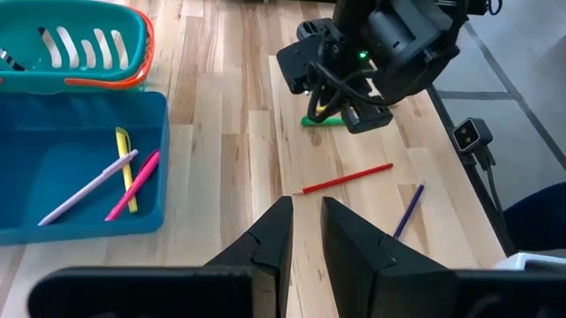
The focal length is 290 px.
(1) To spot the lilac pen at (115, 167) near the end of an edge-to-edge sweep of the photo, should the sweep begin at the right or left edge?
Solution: Right.
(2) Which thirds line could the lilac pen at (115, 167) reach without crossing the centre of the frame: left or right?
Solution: Left.
